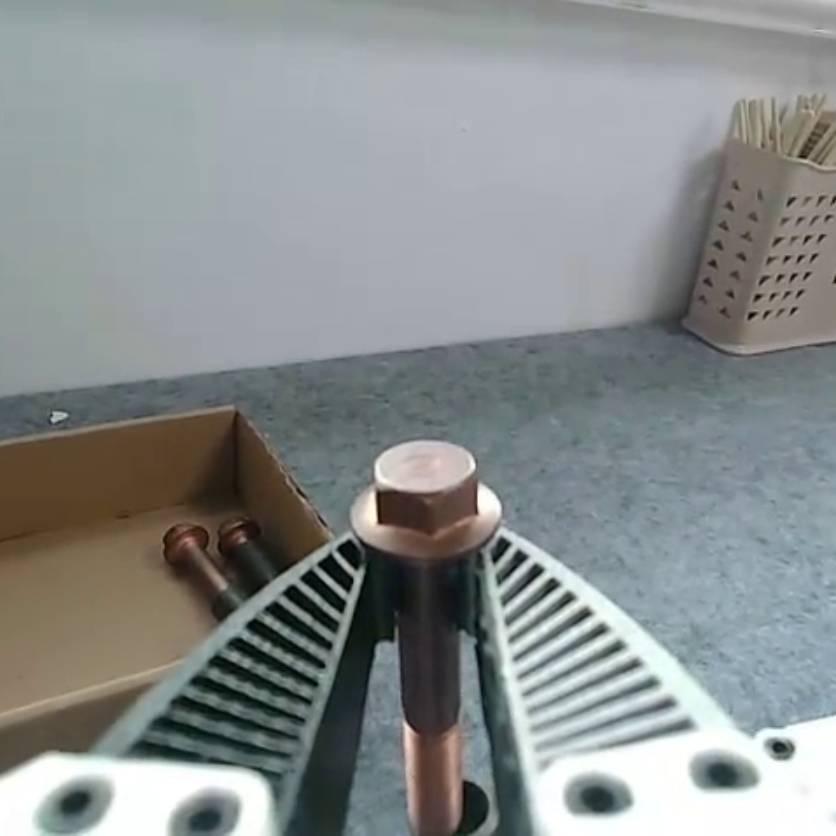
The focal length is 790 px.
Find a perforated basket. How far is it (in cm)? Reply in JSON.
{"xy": [791, 224], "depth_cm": 59.9}
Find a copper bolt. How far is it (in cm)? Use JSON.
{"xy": [427, 504], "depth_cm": 11.1}
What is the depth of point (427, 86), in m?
0.477
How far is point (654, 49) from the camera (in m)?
0.541
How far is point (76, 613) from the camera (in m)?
0.323
